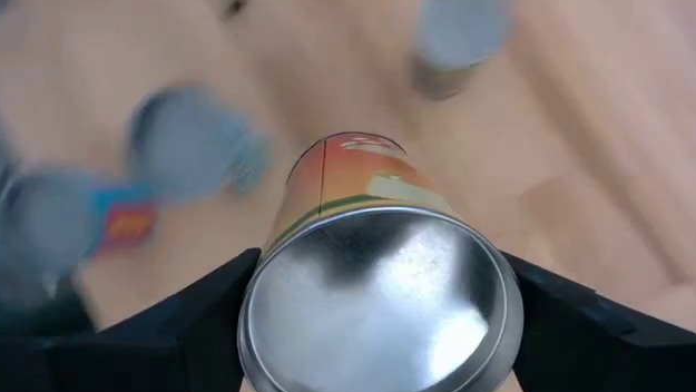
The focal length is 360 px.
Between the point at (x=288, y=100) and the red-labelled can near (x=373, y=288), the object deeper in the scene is the point at (x=288, y=100).
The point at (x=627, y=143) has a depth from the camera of 0.36 metres.
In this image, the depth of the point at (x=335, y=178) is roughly 0.10 metres.
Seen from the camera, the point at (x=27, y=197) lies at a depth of 0.22 metres.
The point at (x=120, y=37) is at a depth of 0.26 metres.
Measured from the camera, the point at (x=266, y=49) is 0.40 metres away.
